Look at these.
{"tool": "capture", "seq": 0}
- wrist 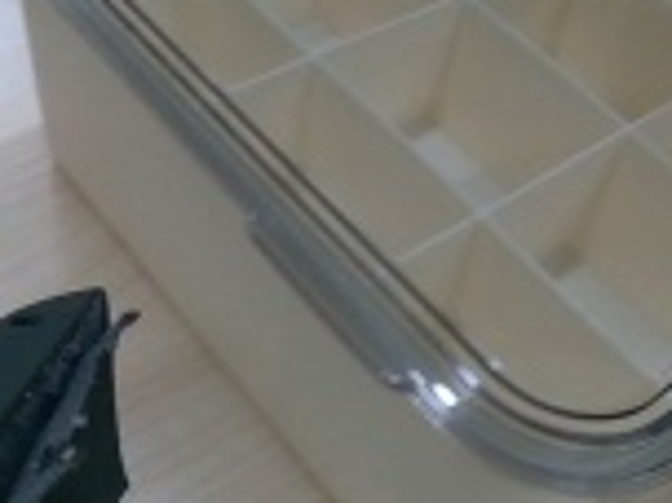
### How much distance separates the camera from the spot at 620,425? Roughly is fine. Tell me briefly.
Its depth is about 16cm.

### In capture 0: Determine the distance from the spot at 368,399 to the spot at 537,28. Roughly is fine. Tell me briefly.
18cm or so.

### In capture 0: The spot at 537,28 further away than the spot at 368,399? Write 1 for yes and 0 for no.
1

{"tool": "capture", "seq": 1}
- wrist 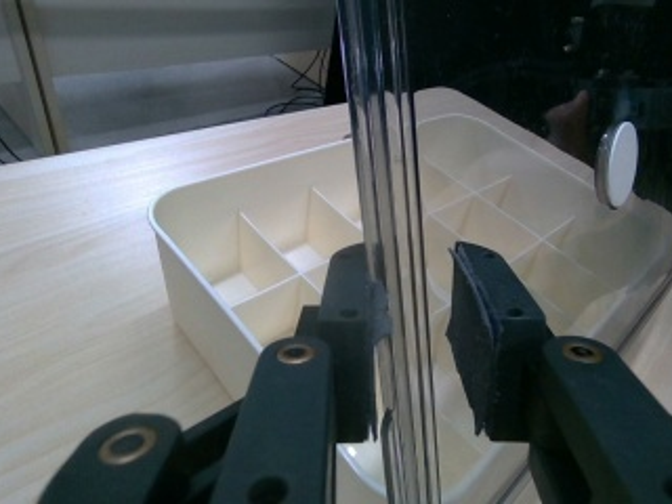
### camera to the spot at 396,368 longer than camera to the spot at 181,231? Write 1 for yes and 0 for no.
0

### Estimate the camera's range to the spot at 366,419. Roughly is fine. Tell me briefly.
Roughly 8cm from the viewpoint.

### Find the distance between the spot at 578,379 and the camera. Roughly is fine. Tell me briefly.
Looks like 6cm.

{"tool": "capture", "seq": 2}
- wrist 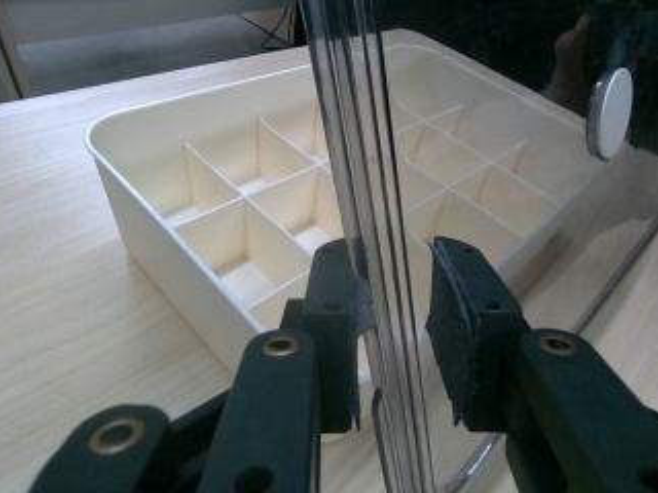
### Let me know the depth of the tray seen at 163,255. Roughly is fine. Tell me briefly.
Looks like 22cm.

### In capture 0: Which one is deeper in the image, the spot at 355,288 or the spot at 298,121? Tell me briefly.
That would be the spot at 298,121.

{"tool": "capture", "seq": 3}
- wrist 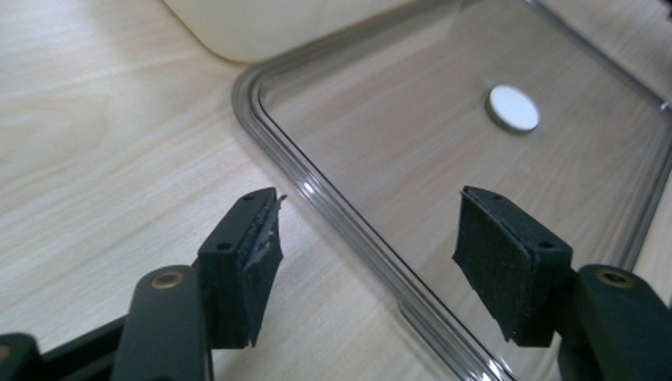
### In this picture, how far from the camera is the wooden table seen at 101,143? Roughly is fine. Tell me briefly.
Estimated at 14cm.

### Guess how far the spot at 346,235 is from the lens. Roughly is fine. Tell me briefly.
Its depth is about 15cm.

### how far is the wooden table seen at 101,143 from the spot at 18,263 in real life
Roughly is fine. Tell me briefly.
That's roughly 5cm.

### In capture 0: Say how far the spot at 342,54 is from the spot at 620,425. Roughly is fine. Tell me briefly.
I get 14cm.

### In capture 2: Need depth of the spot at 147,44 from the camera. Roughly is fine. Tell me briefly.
That's 185cm.

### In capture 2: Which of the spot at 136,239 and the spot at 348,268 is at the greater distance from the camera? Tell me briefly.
The more distant is the spot at 136,239.

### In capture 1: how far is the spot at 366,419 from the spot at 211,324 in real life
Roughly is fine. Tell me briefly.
Close to 15cm.

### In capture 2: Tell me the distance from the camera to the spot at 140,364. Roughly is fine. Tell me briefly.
Maybe 23cm.

